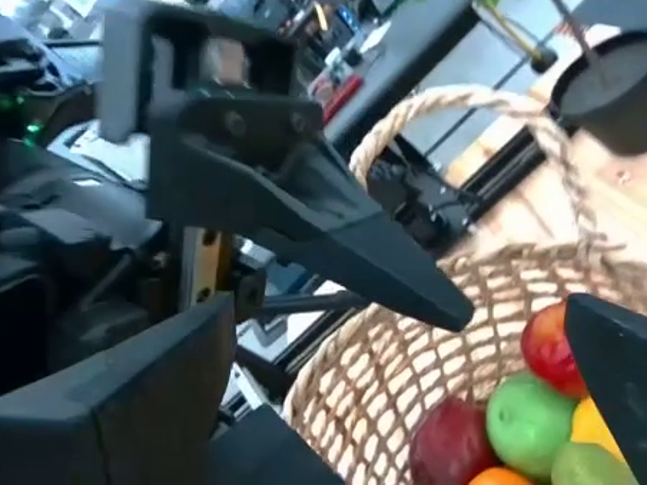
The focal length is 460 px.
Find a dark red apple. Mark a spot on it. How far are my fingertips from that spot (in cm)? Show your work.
Where the fingertips would meet: pixel (408, 309), depth ≈ 10.9 cm
Dark red apple: pixel (451, 455), depth ≈ 35.7 cm
Ahead = object depth - fingertip depth = 35.7 - 10.9 = 24.8 cm
Right of the fingertips ≈ 5.8 cm
Down from the fingertips ≈ 15.7 cm
Straight-line distance = √(ahead² + right² + down²) = √(24.8² + 5.8² + 15.7²) = 29.9 cm
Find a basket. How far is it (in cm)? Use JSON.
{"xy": [388, 364], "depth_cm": 36.9}
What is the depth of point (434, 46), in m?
0.883
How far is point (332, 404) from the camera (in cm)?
33.4
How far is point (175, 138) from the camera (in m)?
0.111
